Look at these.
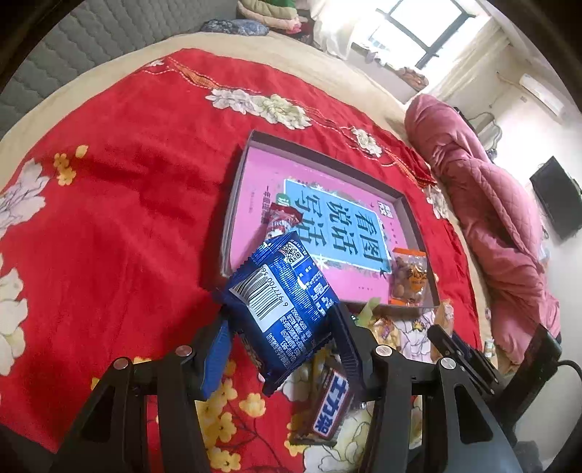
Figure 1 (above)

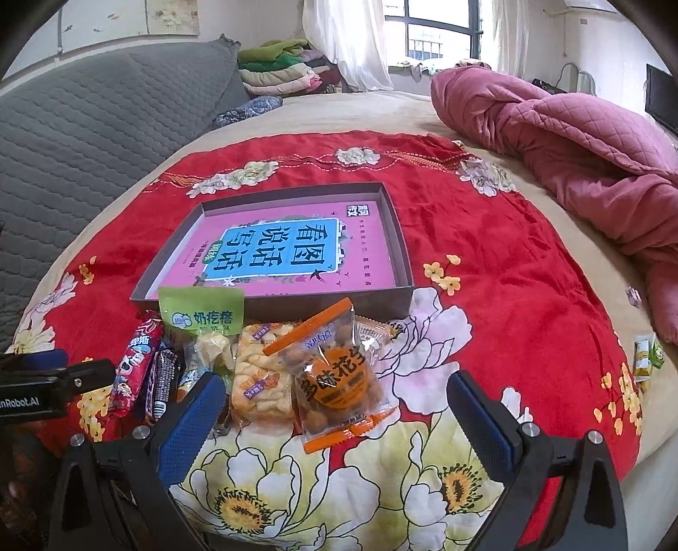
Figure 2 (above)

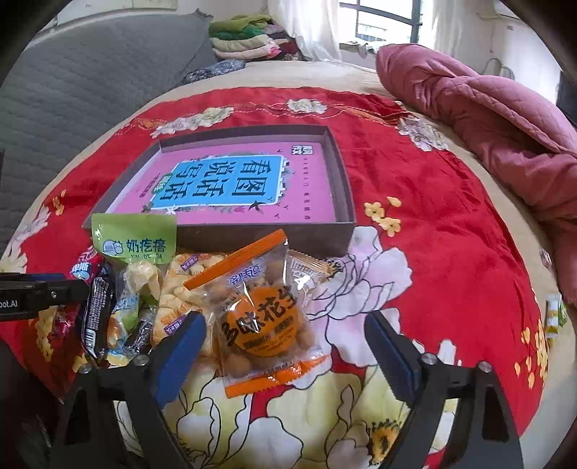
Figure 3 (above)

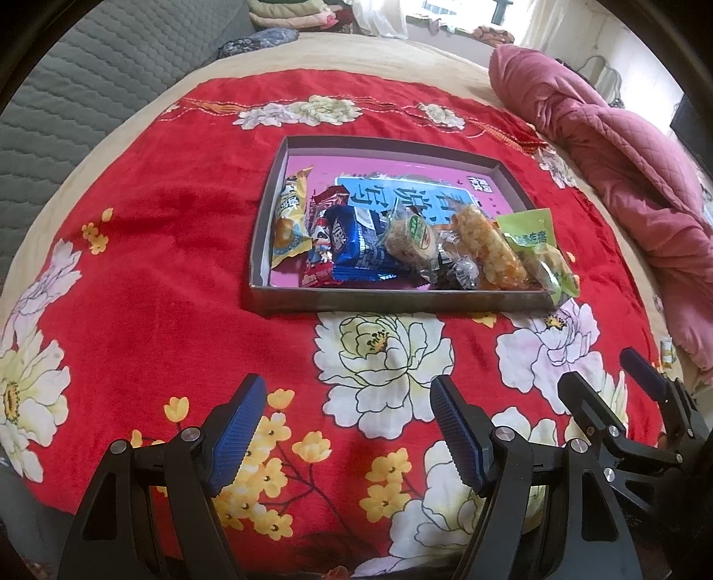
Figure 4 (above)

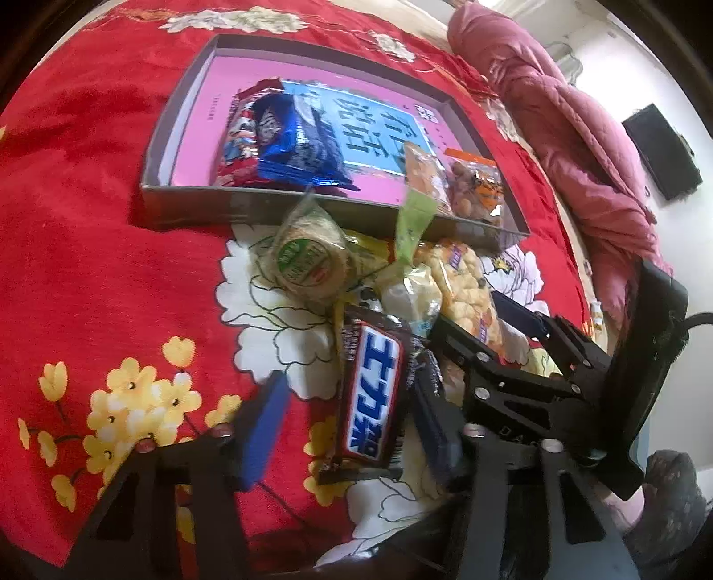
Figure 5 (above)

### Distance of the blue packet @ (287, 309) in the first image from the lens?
10.0 cm

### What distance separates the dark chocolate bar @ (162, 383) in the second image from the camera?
15.7 cm

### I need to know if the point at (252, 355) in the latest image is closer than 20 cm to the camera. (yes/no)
Yes

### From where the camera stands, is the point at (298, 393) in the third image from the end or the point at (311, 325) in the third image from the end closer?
The point at (298, 393) in the third image from the end

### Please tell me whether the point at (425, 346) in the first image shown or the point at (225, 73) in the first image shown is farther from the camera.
The point at (225, 73) in the first image shown

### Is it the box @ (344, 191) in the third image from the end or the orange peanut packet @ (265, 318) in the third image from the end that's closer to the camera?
The orange peanut packet

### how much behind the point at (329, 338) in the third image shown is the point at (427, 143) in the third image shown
21.5 cm

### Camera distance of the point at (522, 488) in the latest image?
6.0 cm

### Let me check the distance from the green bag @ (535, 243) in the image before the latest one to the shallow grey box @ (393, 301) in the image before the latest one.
15.4 cm

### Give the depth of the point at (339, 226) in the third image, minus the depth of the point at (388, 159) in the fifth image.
-3.7 cm

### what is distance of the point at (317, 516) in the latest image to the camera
9.9 cm

